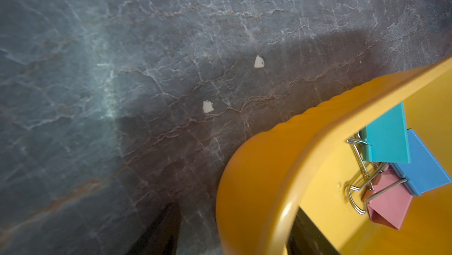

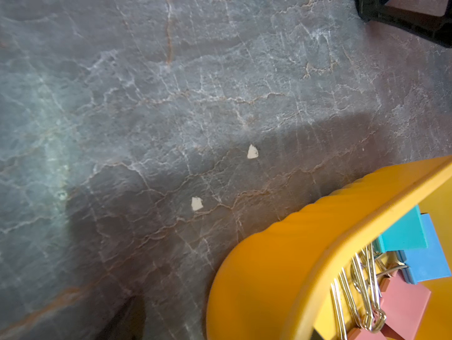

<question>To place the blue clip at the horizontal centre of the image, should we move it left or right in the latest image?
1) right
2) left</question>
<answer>2) left</answer>
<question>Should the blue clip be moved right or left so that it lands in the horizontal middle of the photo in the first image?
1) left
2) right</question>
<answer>1) left</answer>
